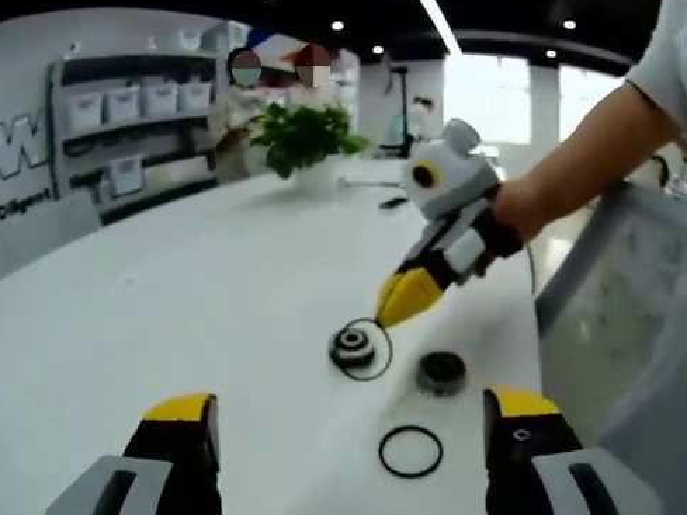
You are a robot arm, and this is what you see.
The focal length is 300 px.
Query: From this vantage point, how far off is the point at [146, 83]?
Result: 1873mm.
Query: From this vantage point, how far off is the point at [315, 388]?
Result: 234mm.
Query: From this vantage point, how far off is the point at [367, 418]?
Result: 202mm.
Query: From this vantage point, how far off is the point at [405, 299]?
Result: 202mm.
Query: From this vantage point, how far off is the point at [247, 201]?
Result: 917mm.
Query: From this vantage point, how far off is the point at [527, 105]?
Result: 3861mm.
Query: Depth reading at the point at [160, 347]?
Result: 276mm.
